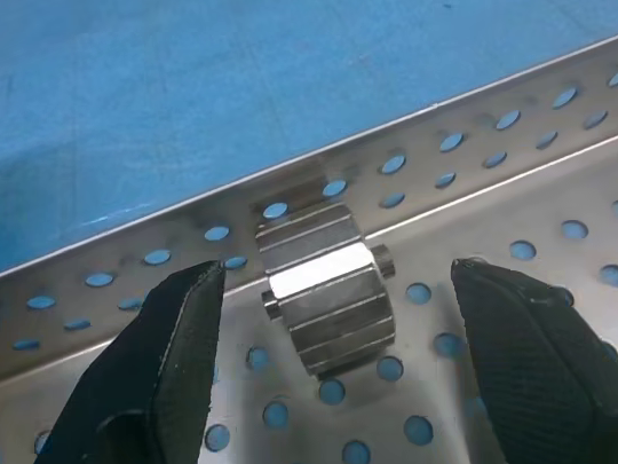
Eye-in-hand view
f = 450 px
<question>Between the surface at (482, 339) and the surface at (493, 134), what's the distance? Report lengths in m. Format: JSON</question>
<answer>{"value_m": 0.053}</answer>
<question>distance from camera to the surface at (330, 78)? Report lengths in m. Format: JSON</question>
<answer>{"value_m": 0.169}</answer>
<question>Camera distance of the surface at (6, 219)? Report lengths in m. Format: JSON</question>
<answer>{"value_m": 0.159}</answer>
<question>How far from the camera would you say the surface at (493, 134) is? Report lengths in m. Format: JSON</question>
<answer>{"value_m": 0.117}</answer>
